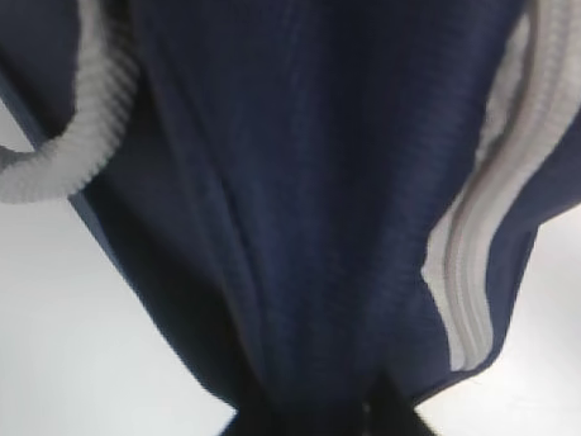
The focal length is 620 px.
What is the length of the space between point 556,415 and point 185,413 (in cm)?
18.9

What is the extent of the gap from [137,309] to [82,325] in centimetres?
2.6

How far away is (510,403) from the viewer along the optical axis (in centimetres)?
32.0

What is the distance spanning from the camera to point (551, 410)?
1.056 feet

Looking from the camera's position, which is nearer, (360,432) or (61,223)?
(360,432)

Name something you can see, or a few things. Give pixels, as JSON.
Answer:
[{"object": "zipper", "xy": [468, 240]}]

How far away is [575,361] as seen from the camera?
321 millimetres

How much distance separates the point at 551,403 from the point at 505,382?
2.7cm

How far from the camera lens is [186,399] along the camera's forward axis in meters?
0.30

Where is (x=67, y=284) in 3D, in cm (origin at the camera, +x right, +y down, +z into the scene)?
(-10.4, 3.1, 29.6)

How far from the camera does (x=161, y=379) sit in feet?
0.99

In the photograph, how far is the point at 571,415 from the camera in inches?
12.72

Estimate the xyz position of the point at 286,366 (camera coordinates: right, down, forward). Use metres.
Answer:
(-0.001, 0.022, 0.090)

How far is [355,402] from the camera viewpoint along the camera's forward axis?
90 mm

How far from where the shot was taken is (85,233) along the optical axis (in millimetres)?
296

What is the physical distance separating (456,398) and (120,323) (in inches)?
6.73

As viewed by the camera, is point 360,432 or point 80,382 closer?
point 360,432
